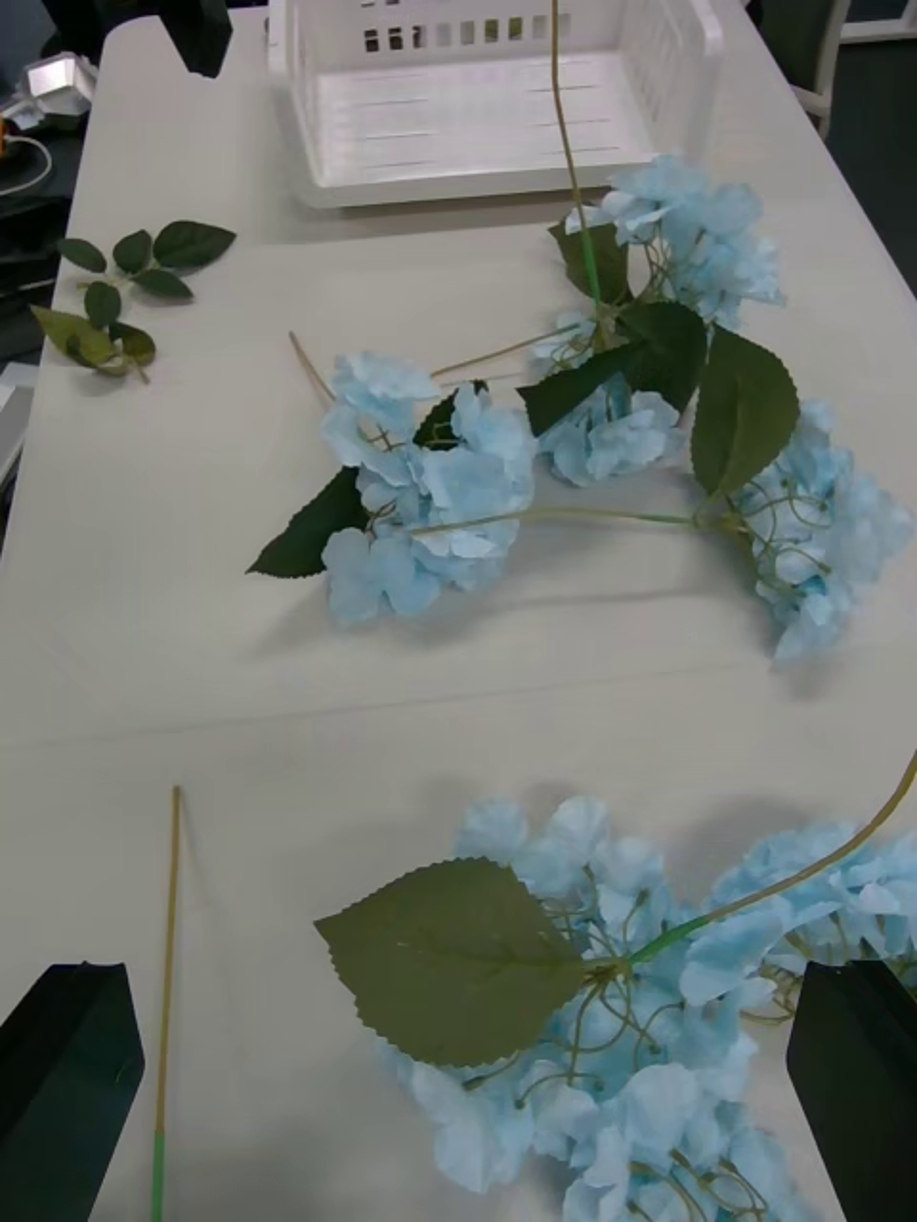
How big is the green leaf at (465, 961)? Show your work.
Actual span ≈ 9.2 cm
Endpoints: (360, 1017), (547, 918)
Apparent span = √((547 − 360)² + (1017 − 918)²) = 212 px
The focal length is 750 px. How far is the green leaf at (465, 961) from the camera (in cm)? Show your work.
Depth = focal length × actual span ÷ apparent span = 750 × 9.2 ÷ 212 = 32.5 cm
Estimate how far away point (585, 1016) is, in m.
0.348
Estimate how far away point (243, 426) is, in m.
0.573
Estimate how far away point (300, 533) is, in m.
0.452
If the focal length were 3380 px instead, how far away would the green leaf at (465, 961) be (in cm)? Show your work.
Depth = focal length × actual span ÷ apparent span = 3380 × 9.2 ÷ 212 = 146.7 cm
